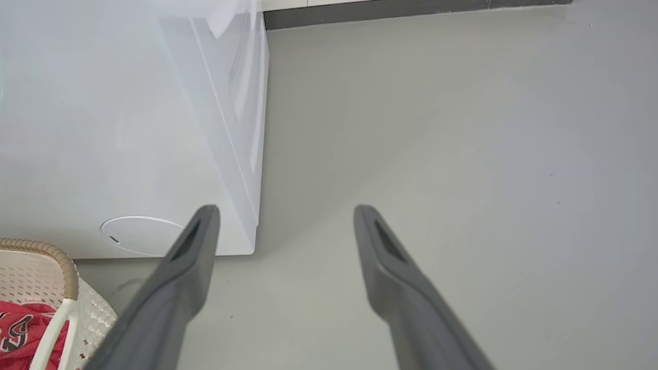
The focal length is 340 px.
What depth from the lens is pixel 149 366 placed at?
59 millimetres

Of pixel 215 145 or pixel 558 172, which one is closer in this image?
pixel 215 145

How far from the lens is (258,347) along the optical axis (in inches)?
16.02

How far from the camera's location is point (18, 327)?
0.322 meters

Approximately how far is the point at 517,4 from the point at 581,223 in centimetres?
55.3

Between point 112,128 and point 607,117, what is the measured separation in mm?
742

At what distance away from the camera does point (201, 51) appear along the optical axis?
10.01 inches

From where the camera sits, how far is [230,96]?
349 mm

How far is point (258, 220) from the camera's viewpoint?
20.12 inches

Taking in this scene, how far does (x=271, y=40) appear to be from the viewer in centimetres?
80.3

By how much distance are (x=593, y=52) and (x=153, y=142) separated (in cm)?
83.9

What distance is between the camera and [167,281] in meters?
0.076

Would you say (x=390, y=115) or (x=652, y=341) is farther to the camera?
(x=390, y=115)

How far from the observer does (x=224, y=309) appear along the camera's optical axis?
432mm

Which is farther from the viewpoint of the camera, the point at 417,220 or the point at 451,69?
the point at 451,69

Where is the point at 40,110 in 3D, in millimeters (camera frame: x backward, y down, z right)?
(-220, -55, -208)

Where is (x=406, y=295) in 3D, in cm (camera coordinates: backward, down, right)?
(-8.3, 2.6, 1.8)

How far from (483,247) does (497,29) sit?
0.532 m

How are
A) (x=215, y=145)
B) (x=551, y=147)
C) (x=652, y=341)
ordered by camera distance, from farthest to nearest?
(x=551, y=147)
(x=652, y=341)
(x=215, y=145)

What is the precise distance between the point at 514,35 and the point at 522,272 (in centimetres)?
53.9

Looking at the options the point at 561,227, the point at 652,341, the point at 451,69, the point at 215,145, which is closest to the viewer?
the point at 215,145

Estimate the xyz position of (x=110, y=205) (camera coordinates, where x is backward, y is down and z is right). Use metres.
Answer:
(-0.325, 0.021, -0.225)

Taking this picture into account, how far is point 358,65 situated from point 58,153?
59.4 cm
